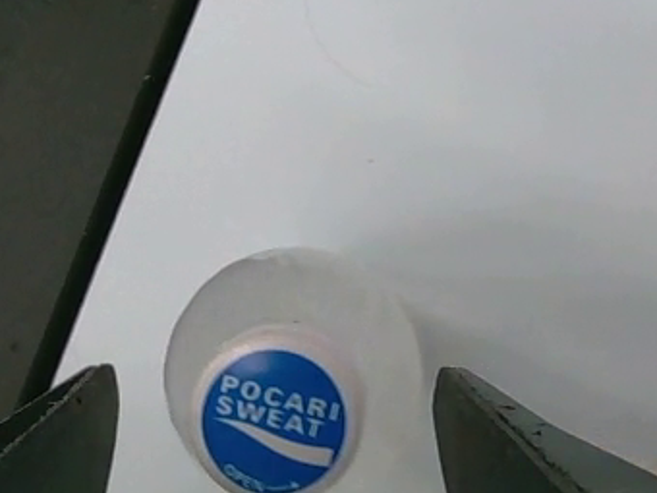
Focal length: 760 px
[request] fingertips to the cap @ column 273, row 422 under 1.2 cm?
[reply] Nope
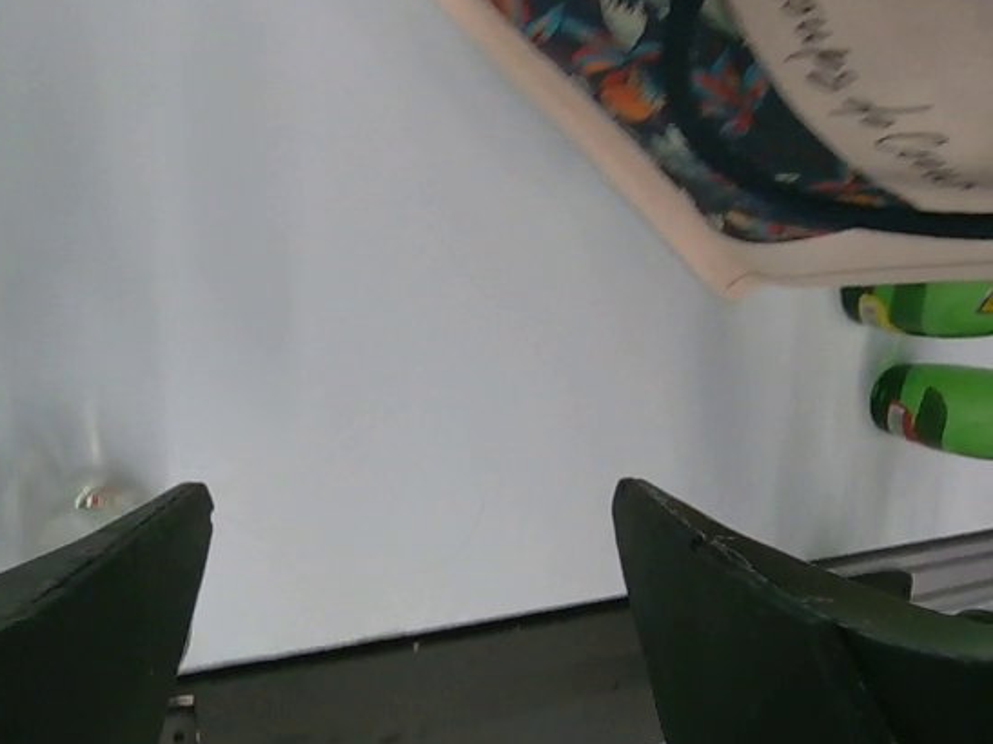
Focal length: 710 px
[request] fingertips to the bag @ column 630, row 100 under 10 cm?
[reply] Nope
